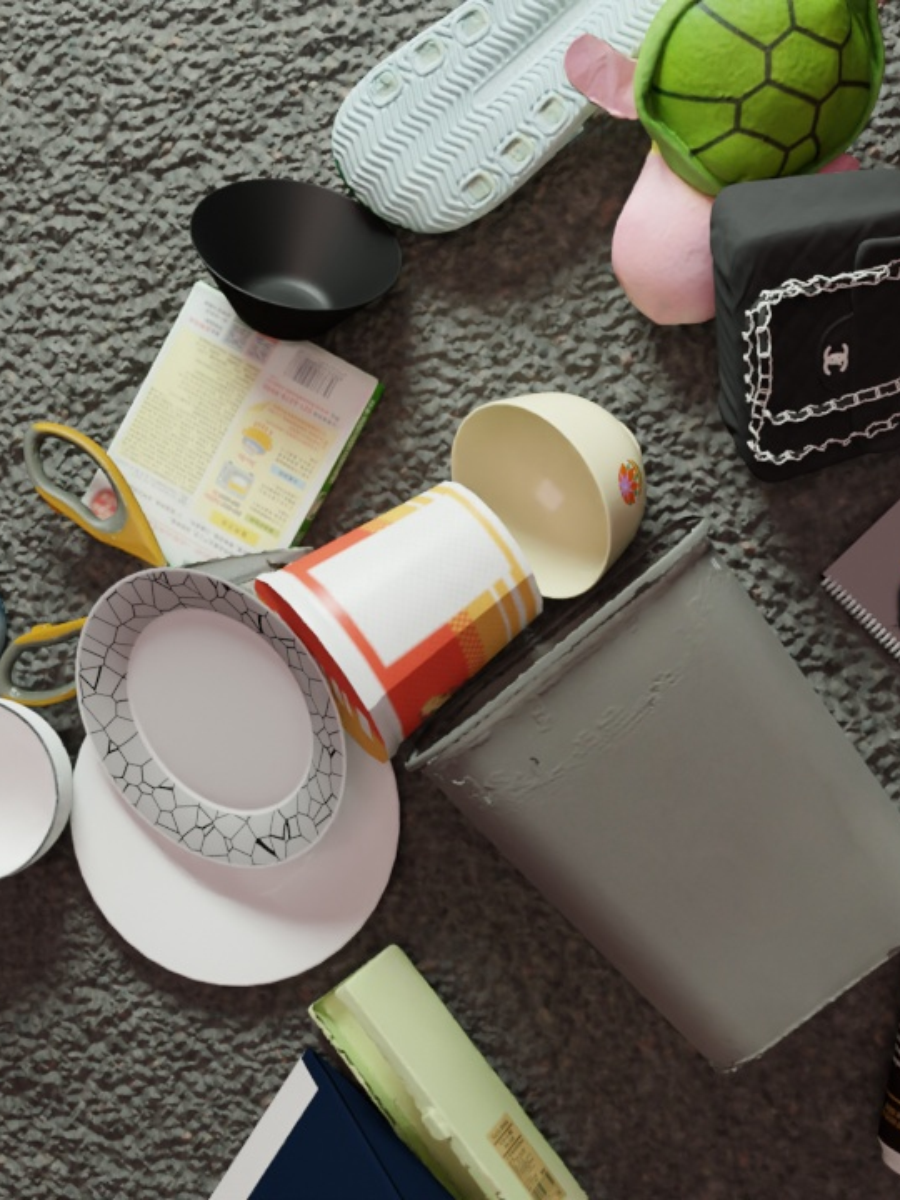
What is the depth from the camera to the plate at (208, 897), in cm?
93.5
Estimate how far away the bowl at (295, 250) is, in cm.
90.1
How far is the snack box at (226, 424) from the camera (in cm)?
93.3
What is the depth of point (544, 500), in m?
0.831
